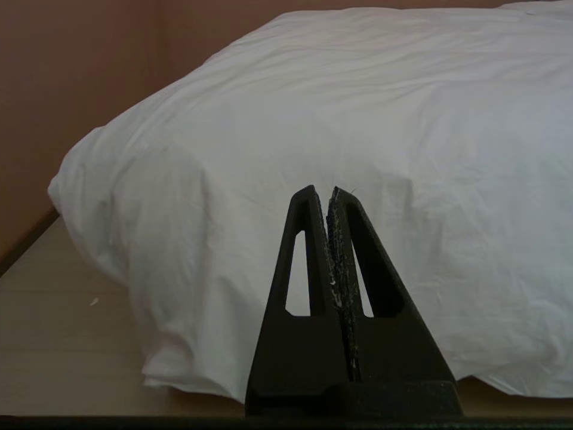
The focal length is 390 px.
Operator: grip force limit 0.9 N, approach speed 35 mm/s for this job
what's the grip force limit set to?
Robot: 0.9 N
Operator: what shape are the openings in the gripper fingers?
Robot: They're long, narrow slots that taper toward the fingertips.
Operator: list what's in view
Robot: A black two-finger gripper, a big white bedcover, a brownish wall and a pale wood-look surface at lower left.
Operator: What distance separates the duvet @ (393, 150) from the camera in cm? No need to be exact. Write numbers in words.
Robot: forty-nine centimetres
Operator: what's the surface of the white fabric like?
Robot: plain, with soft wrinkles and folds
